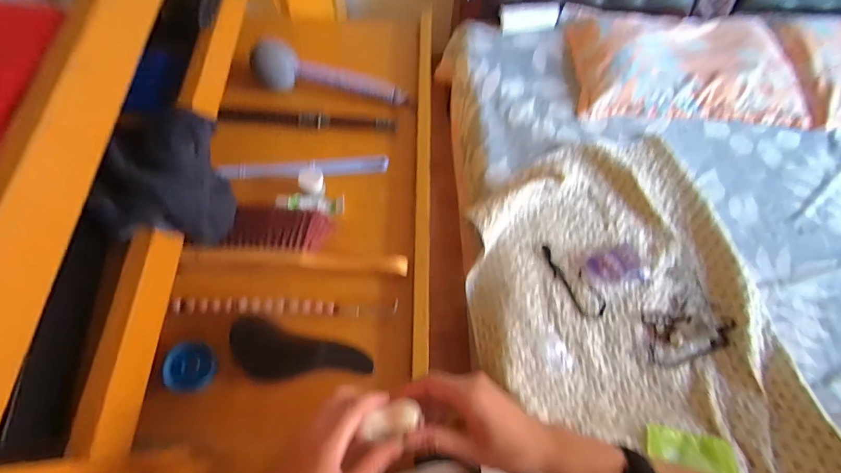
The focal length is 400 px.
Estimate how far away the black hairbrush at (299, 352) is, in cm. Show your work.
Edges: (230, 327), (373, 373)
Real size across the line of sight ≈ 18.6 cm
Size in the image = √((373 - 230)² + (373 - 327)²) = 150 px
Depth = focal length · real size / size in the image = 400 · 18.6 / 150 = 49.6 cm
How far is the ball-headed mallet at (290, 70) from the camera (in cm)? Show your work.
Edges: (255, 44), (406, 104)
Real size across the line of sight ≈ 27.2 cm
Size in the image = √((406 - 255)² + (104 - 44)²) = 162 px
Depth = focal length · real size / size in the image = 400 · 27.2 / 162 = 67.2 cm
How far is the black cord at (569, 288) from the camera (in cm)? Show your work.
Edges: (540, 248), (604, 312)
Real size across the line of sight ≈ 23.2 cm
Size in the image = √((604 - 540)² + (312 - 248)²) = 91 px
Depth = focal length · real size / size in the image = 400 · 23.2 / 91 = 102.0 cm
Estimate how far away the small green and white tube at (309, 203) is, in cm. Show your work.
Edges: (275, 200), (344, 206)
Real size across the line of sight ≈ 10.3 cm
Size in the image = √((344 - 275)² + (206 - 200)²) = 69 px
Depth = focal length · real size / size in the image = 400 · 10.3 / 69 = 59.7 cm
